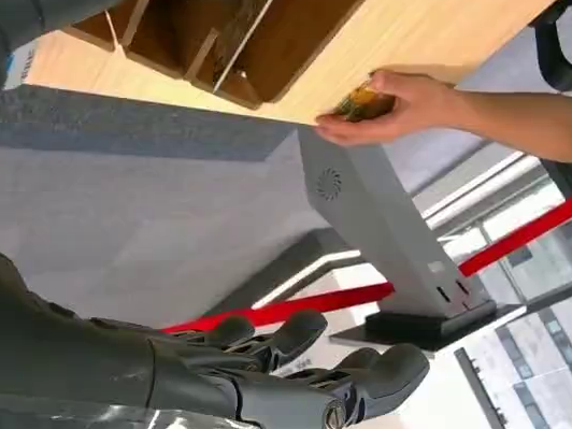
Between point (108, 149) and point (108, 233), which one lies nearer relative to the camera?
point (108, 149)

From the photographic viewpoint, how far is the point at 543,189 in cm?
424.0

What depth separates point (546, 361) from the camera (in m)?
3.713

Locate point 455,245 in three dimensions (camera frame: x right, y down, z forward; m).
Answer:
(1.727, 0.318, 4.678)

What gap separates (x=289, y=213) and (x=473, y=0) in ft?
8.240

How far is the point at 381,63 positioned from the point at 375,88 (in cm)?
2.9

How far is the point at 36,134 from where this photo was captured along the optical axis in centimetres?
148.4

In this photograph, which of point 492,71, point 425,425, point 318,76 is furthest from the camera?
point 425,425

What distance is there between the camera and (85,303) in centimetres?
297.8

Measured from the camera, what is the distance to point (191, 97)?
0.387m

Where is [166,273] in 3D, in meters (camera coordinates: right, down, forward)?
(-0.779, 0.387, 3.050)

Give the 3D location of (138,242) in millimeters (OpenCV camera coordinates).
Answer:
(-777, 148, 2471)

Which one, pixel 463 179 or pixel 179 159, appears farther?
pixel 463 179

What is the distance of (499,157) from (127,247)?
2454 mm

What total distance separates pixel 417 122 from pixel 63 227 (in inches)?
75.31

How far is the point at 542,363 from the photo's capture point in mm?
3736

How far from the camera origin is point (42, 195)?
178.5 cm

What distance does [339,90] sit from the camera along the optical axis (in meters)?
0.463

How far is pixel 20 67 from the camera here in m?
0.263

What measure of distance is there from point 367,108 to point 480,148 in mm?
2976

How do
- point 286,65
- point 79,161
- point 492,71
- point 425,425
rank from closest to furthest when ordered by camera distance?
point 286,65 → point 79,161 → point 492,71 → point 425,425

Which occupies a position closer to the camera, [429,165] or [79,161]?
[79,161]

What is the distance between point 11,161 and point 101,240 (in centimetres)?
79.0
